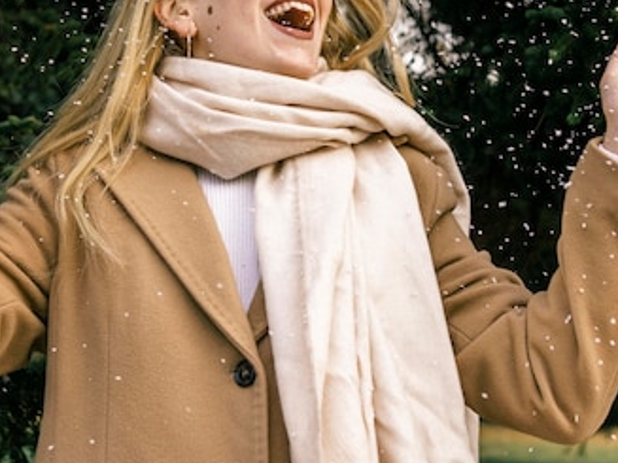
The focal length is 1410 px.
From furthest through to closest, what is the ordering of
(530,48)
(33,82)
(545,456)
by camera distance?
(545,456)
(33,82)
(530,48)

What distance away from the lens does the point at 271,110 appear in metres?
2.74

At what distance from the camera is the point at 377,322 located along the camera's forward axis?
104 inches

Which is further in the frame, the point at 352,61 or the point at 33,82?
the point at 33,82

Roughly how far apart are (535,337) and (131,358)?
738 mm

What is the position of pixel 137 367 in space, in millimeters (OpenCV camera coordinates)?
(-313, 248, 2553)

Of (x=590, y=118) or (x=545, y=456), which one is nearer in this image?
(x=590, y=118)

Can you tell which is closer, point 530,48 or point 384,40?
point 384,40

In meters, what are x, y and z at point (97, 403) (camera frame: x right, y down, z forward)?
(-0.39, 0.31, 2.56)

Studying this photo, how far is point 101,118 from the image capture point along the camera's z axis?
2.87 metres

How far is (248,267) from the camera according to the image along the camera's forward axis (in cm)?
271

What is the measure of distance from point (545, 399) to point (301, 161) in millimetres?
651

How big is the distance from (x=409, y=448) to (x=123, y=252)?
0.65 meters

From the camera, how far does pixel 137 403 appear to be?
8.33 ft

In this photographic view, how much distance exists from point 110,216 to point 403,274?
1.88 ft

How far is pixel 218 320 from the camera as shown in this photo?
101 inches

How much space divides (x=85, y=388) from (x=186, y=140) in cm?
53

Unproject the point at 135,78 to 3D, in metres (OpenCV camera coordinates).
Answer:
(-0.37, -0.32, 2.95)

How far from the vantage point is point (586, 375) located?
2520 millimetres

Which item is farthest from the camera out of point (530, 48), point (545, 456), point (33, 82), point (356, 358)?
point (545, 456)

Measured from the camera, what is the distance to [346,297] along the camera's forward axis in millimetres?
2585

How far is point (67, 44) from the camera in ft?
14.2

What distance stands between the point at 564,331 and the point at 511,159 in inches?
77.6
